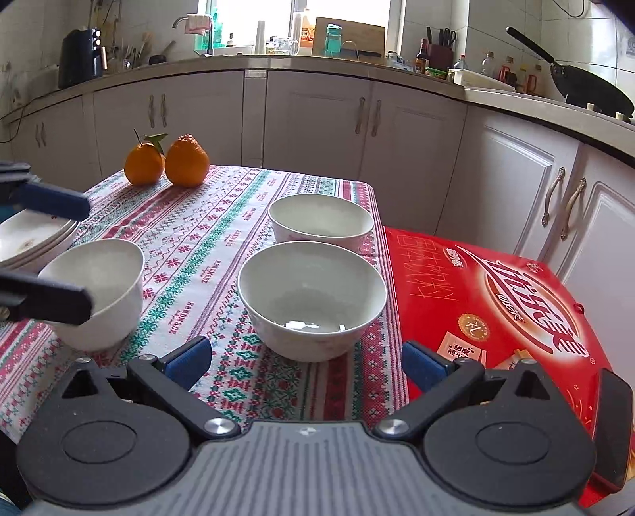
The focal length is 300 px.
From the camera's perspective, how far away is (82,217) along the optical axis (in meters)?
0.145

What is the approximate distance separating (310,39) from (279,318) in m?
1.487

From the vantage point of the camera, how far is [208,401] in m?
0.180

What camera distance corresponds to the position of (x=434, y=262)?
368 mm

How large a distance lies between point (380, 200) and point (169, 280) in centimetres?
101.8

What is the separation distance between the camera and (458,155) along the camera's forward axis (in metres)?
0.994

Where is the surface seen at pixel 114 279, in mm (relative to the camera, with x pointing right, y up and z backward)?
(-174, -6, -225)

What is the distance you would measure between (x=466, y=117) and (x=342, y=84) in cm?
48.6

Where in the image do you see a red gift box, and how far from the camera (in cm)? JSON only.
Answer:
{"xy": [496, 286], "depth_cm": 33.8}

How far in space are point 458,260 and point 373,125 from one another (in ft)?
2.606

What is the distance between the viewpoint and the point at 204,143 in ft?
3.450

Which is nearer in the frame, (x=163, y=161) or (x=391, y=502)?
(x=391, y=502)

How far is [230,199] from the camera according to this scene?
0.447 m

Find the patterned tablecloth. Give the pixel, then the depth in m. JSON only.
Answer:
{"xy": [222, 239], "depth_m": 0.349}

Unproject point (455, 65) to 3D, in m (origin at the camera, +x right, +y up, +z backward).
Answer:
(0.646, 0.908, -0.935)

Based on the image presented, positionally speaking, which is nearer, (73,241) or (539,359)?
(539,359)

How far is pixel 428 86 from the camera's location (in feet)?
2.720

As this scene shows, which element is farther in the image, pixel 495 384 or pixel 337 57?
pixel 337 57

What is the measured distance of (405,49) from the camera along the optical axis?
44.30 inches
